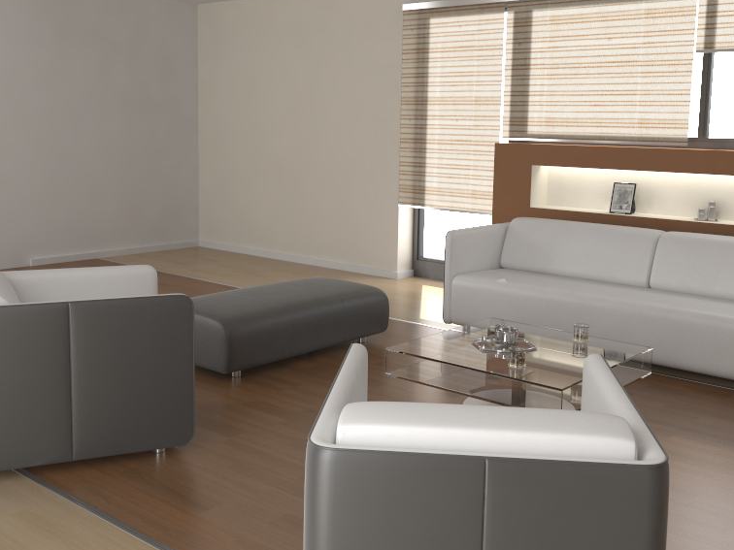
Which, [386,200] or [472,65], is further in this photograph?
[386,200]

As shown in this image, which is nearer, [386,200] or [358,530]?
[358,530]

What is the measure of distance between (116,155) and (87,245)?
0.91 meters

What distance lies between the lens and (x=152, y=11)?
8.36m

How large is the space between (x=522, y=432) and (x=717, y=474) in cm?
193

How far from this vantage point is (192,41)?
8759 millimetres

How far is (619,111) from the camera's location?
19.5ft

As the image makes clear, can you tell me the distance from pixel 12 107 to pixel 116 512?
5479 mm

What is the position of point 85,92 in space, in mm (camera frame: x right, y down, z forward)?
(-2607, -1694, 7936)

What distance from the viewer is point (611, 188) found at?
6233mm

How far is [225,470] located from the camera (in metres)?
3.32

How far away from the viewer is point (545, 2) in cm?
620

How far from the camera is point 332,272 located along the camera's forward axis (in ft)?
25.4

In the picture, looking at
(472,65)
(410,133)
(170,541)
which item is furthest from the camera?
(410,133)

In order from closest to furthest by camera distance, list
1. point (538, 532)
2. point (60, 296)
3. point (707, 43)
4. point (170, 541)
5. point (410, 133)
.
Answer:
point (538, 532) < point (170, 541) < point (60, 296) < point (707, 43) < point (410, 133)

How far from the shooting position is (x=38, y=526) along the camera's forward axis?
112 inches

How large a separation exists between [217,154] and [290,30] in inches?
62.7

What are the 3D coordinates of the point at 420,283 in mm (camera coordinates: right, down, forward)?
(453, 72, 7251)

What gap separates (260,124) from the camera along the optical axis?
835cm

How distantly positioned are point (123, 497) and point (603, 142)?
4263 mm

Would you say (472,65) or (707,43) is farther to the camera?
(472,65)

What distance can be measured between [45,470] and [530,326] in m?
2.42

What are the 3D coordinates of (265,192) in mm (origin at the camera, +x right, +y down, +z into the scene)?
(-994, -810, 8411)
